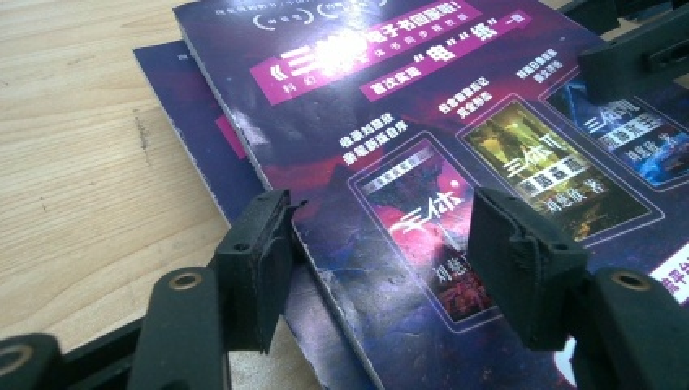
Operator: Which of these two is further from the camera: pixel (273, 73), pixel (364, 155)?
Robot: pixel (273, 73)
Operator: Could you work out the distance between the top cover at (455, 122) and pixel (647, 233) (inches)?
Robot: 2.7 inches
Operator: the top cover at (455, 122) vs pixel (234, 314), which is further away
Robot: the top cover at (455, 122)
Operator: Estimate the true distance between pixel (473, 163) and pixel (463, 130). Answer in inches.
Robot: 0.7 inches
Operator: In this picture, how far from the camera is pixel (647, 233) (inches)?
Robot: 4.3 inches
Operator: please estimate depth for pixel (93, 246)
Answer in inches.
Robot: 5.4 inches
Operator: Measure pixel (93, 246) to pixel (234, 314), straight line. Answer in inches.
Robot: 4.0 inches
